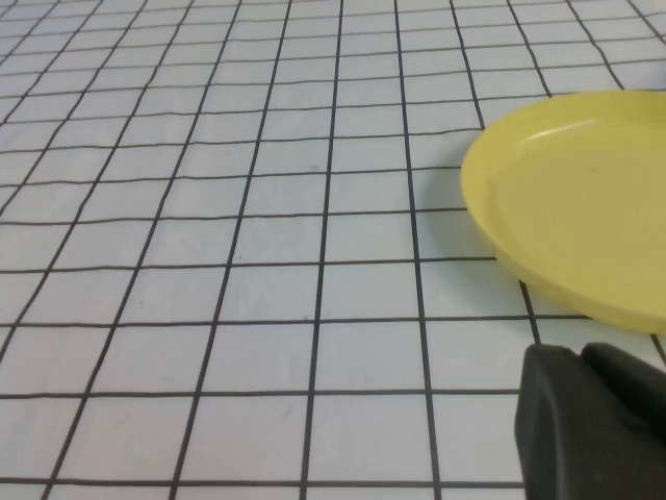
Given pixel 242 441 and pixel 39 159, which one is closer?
pixel 242 441

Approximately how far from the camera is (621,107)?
37.5 cm

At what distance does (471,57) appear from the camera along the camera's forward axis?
468 mm

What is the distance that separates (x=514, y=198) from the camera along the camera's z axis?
337 mm

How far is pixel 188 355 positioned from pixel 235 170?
14.4cm

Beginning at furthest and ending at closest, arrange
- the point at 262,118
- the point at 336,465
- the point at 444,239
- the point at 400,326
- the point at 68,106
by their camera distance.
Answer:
the point at 68,106, the point at 262,118, the point at 444,239, the point at 400,326, the point at 336,465

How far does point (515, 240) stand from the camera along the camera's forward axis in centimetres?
31.3

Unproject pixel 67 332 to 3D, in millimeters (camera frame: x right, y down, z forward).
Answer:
(-124, 35, 299)

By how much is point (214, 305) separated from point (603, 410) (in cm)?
23.5

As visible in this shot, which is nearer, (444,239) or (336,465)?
(336,465)

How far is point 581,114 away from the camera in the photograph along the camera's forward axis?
1.235 ft

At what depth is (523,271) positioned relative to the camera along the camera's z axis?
0.281 m

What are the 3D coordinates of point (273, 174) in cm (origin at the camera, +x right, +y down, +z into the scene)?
(-3.4, -5.1, 38.0)

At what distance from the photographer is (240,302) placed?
0.991 ft

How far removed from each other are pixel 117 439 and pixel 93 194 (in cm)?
18.0

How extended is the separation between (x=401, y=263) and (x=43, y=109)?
317 millimetres

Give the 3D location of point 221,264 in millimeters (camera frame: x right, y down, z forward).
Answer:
(-56, 3, 324)

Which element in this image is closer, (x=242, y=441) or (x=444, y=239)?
(x=242, y=441)

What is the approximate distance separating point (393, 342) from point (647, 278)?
11.9 centimetres

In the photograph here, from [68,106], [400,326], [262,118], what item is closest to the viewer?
[400,326]

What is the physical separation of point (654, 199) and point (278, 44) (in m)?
0.319

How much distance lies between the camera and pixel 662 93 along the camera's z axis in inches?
14.56

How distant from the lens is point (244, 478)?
235 millimetres
